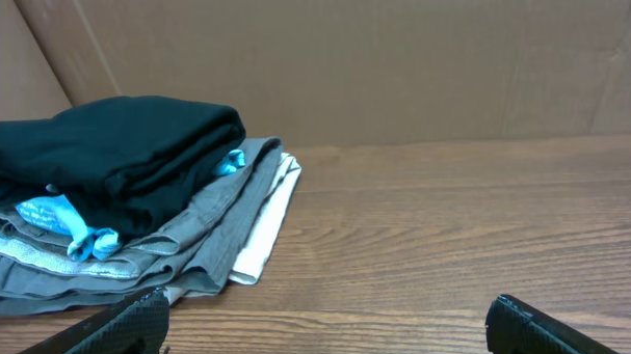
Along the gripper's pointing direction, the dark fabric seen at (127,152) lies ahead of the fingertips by 229 mm.
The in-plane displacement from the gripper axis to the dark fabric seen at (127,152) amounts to 193 mm left and 37 mm down.
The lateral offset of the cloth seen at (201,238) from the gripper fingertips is 123 mm left.
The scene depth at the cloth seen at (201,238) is 321 mm.
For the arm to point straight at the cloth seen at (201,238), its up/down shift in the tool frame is 112 mm down.
